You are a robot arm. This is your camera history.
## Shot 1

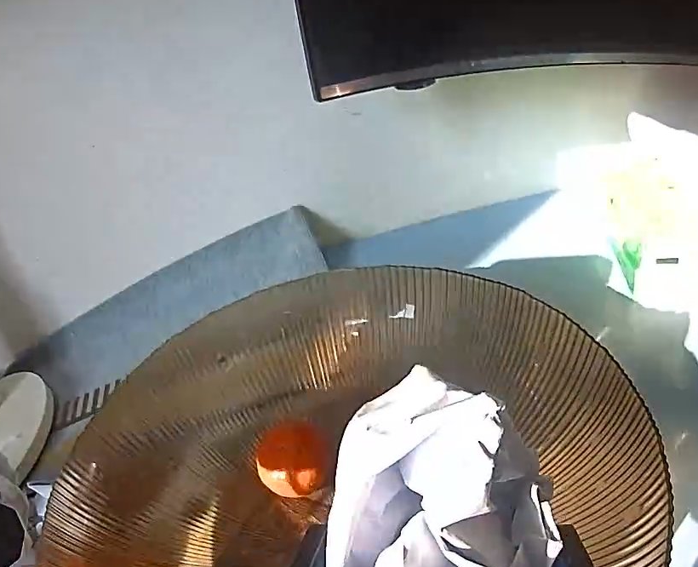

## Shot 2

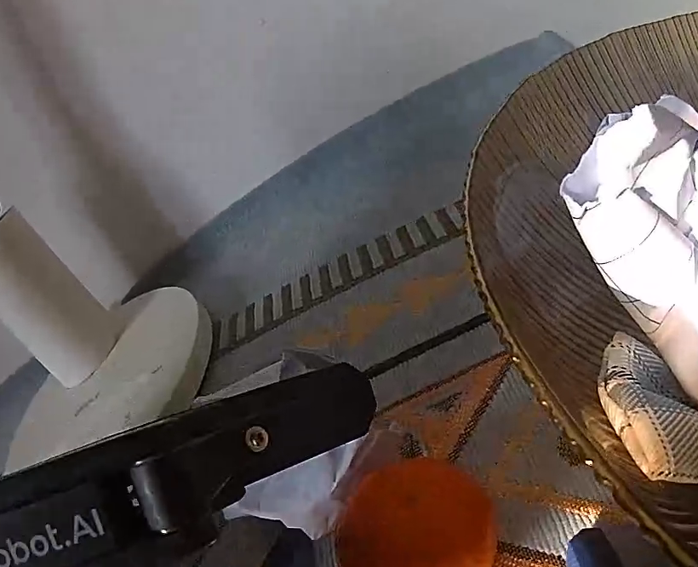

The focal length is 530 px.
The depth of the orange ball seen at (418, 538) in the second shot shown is 4.1in.
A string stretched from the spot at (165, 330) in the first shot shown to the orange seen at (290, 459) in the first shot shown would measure 8.6in.
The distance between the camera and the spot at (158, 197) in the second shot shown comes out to 12.5in.
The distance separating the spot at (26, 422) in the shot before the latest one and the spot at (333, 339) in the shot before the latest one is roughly 10.7in.
